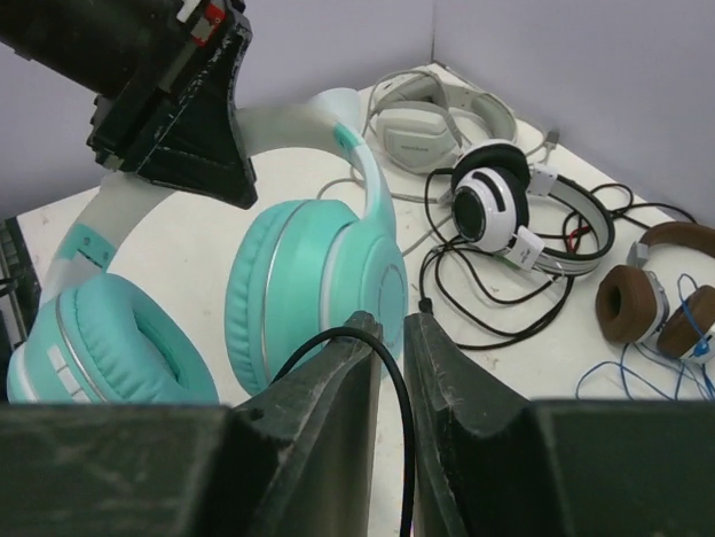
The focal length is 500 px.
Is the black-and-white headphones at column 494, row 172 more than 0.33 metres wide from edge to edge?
nope
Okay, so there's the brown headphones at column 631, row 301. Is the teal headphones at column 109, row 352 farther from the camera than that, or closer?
closer
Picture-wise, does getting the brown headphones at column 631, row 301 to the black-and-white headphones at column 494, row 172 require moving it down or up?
up
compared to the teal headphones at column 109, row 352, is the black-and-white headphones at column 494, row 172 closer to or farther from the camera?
farther
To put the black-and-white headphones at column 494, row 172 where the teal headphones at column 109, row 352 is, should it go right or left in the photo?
left
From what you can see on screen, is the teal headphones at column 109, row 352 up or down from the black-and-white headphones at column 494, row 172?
down
